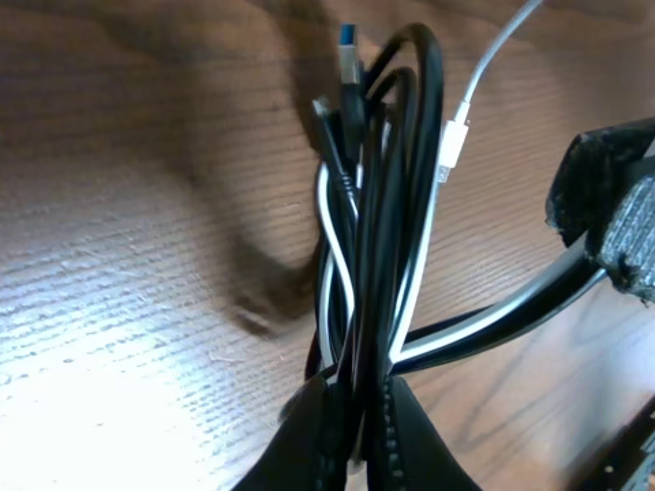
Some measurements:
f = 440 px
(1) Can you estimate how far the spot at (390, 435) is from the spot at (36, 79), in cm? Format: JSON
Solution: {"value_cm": 12.2}
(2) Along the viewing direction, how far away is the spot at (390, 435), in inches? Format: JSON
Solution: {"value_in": 2.7}
